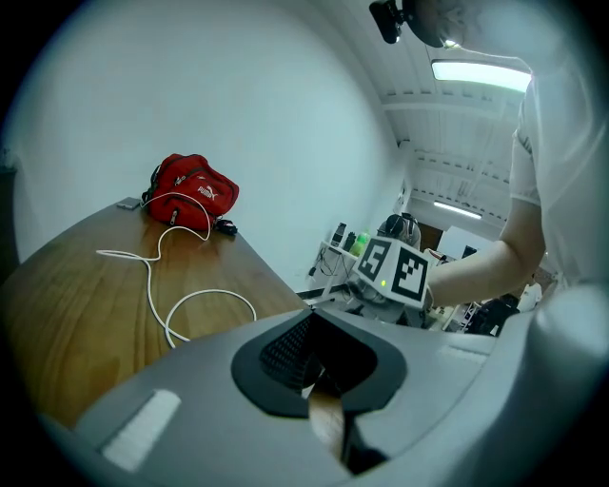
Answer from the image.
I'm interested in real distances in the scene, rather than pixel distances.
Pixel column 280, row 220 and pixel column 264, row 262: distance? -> They're about 0.63 m apart.
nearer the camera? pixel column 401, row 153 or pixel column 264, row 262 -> That's pixel column 264, row 262.
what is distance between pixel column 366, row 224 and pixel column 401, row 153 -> 1.49 m
